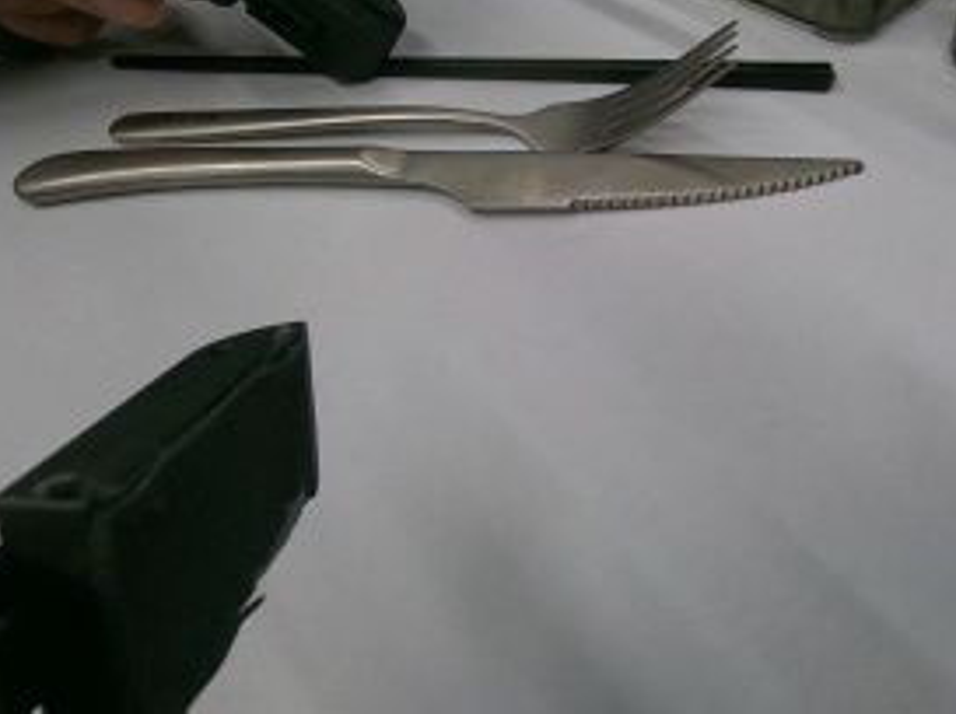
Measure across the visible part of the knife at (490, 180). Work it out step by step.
Actual span ≈ 21.6 cm
Edge pixels: (22, 173), (803, 186)
Apparent span = √((803 - 22)² + (186 - 173)²) = 781 px
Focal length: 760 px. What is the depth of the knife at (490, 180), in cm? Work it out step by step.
Distance from the camera = focal length · actual span / apparent span = 760 · 21.6 / 781 = 21.0 cm
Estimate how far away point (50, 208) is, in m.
0.21
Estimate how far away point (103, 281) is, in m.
0.19
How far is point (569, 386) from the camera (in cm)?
15.5
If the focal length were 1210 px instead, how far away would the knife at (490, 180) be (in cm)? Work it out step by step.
Distance from the camera = focal length · actual span / apparent span = 1210 · 21.6 / 781 = 33.5 cm
